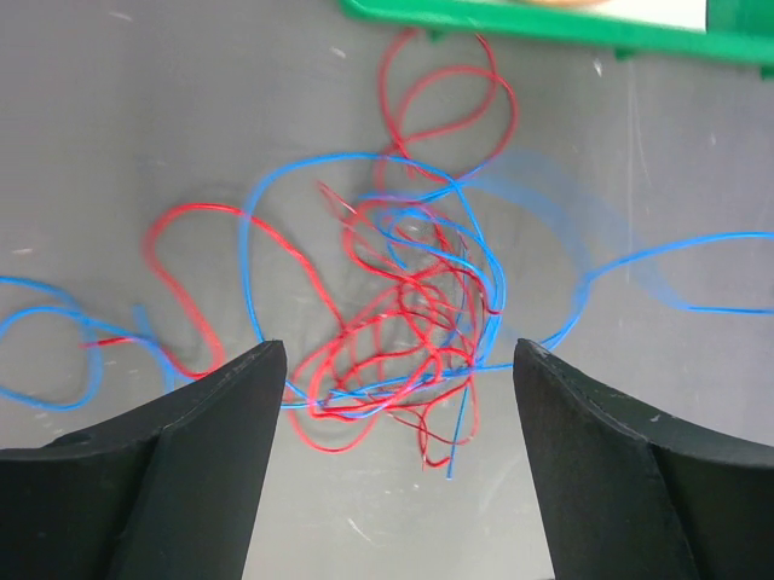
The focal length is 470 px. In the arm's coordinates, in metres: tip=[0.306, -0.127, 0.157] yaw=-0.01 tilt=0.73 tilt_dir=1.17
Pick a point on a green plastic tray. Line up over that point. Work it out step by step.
Green plastic tray: at (740, 24)
Where the gripper would land: (323, 277)
Offset right in the picture ≈ 0.290 m
Offset up in the picture ≈ 0.160 m
Picture right, in the arm's axes = (cos(yaw), sin(yaw)) = (cos(-0.01), sin(-0.01)) = (1.000, -0.010)
Picture up, in the arm's axes = (-sin(yaw), cos(yaw)) = (0.010, 1.000)
Move = offset right · picture right + offset up · picture up = 0.290 · (1.000, -0.010) + 0.160 · (0.010, 1.000) = (0.292, 0.157) m
Target = tip + move = (0.306, -0.127) + (0.292, 0.157) = (0.598, 0.030) m
Length of the move = √(0.292² + 0.157²) = 0.332 m
Lined up before the move (within 0.02 m)? 0.332 ≥ 0.02, so no
